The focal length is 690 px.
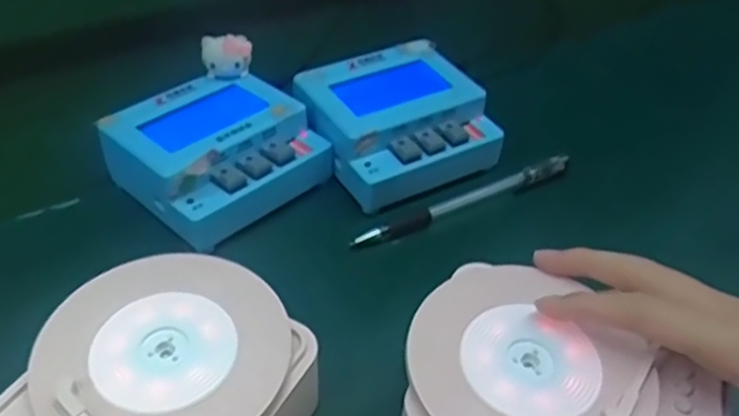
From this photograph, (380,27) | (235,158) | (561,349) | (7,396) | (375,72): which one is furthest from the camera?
(380,27)

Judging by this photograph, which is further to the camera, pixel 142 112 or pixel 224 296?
pixel 142 112

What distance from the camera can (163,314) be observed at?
0.29 metres

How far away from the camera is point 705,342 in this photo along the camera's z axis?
268 millimetres

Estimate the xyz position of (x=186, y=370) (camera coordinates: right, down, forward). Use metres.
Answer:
(-0.073, 0.065, 0.278)

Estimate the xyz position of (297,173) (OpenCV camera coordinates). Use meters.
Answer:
(-0.043, -0.020, 0.414)

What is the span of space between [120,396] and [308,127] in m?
0.21

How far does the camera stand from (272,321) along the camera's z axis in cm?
29.8

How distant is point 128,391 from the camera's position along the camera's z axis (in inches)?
10.62

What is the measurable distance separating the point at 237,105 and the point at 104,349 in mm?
196

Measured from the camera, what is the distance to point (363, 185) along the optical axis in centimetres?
40.5

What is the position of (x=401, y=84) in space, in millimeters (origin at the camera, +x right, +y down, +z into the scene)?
(21, -79, 447)

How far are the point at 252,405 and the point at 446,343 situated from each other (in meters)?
0.08

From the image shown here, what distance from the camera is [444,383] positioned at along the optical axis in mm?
277

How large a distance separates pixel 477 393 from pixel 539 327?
0.141 ft

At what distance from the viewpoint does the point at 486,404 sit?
0.27m

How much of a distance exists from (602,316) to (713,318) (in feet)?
0.14

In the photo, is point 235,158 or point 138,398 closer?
point 138,398

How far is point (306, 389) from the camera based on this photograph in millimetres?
313

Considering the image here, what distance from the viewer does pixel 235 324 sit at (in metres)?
0.30

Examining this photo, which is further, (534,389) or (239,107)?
(239,107)

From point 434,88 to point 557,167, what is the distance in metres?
0.10

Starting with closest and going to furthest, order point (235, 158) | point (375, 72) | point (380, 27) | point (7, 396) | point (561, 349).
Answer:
1. point (7, 396)
2. point (561, 349)
3. point (235, 158)
4. point (375, 72)
5. point (380, 27)
